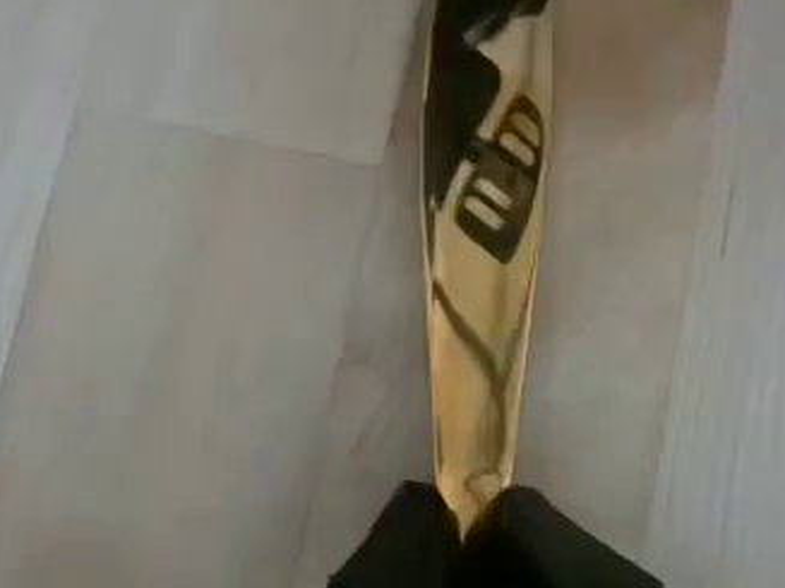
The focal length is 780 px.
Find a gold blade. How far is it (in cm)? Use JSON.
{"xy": [490, 34], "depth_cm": 9.2}
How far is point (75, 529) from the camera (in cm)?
9.4
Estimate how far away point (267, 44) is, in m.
0.098
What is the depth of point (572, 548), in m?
0.085
